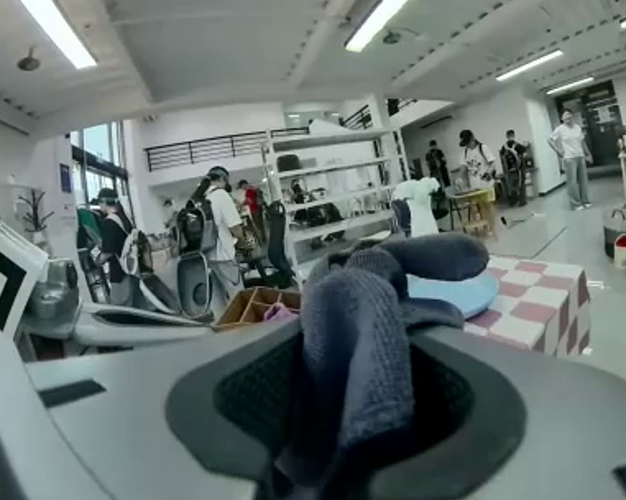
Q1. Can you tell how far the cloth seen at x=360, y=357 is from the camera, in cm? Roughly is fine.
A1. 9

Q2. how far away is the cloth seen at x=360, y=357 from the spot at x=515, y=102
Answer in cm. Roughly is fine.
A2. 598

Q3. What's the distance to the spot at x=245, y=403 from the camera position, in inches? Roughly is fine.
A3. 3

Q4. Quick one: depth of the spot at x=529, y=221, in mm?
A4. 2930

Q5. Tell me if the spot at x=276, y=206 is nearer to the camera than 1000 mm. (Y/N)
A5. N.

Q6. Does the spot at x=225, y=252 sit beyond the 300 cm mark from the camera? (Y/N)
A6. N.

